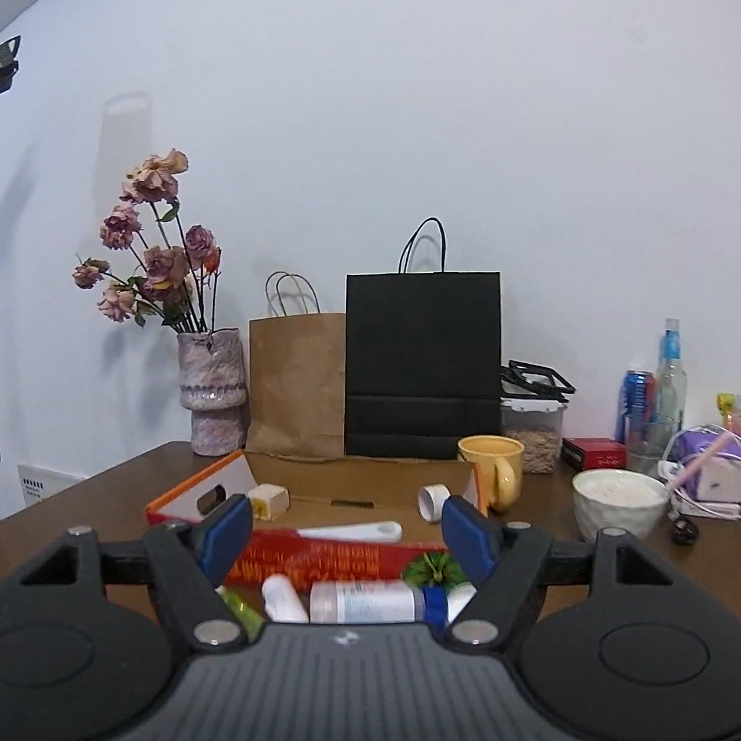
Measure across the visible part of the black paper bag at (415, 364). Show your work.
Actual size ≈ 25.0 cm
Edges: (345, 364), (500, 365)
Size in the image = √((500 - 345)² + (365 - 364)²) = 155 px
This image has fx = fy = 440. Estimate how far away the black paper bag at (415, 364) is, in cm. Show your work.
Depth = focal length × actual size / size in the image = 440 × 25.0 / 155 = 71.0 cm
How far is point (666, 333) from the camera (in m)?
0.641
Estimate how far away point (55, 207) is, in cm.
97.2
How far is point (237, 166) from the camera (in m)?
0.822
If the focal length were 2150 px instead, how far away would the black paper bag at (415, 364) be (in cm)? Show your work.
Depth = focal length × actual size / size in the image = 2150 × 25.0 / 155 = 346.8 cm
